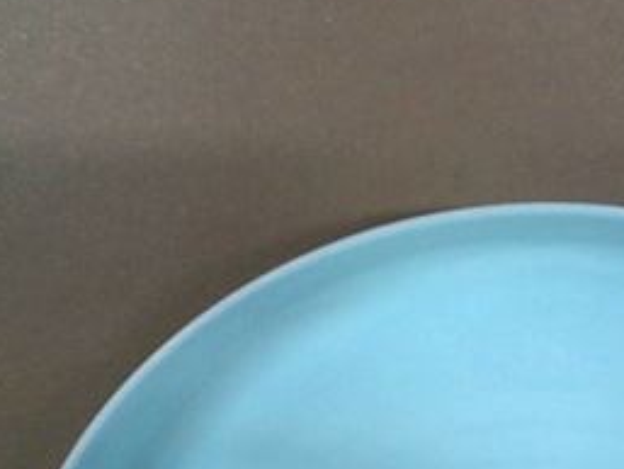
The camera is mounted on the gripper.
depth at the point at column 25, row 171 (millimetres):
173
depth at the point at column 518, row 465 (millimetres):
166
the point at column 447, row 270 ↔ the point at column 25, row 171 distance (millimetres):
77
